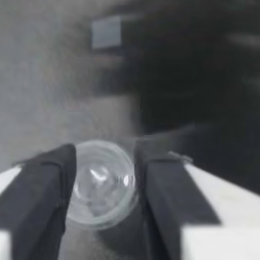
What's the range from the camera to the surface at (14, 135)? 12.4 inches
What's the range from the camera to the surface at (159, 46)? 12.6 inches
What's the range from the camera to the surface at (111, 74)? 12.5 inches
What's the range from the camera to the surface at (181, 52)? 12.4 inches
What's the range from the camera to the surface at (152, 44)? 12.6 inches
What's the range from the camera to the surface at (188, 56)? 12.3 inches
